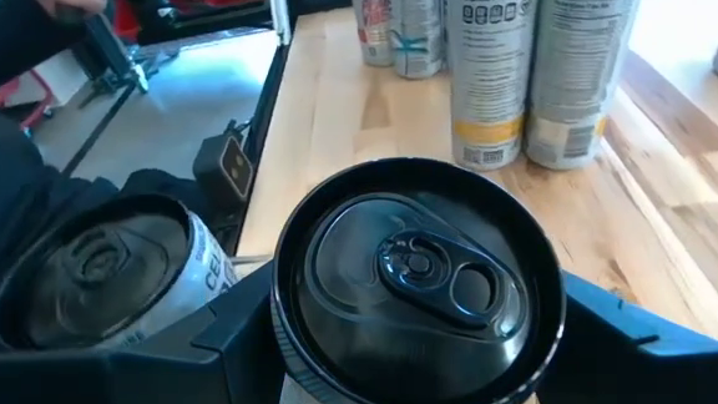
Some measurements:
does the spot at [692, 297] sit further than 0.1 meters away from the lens yes
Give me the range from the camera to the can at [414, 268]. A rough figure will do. The camera is 0.08 meters from the can at [414, 268].
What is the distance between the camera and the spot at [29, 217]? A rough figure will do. Close to 0.46 meters.
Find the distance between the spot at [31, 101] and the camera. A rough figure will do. Roughly 2.61 meters from the viewpoint.
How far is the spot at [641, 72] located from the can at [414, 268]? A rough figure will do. Estimated: 0.44 meters.
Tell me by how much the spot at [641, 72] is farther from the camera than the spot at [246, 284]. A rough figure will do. 0.31 meters.
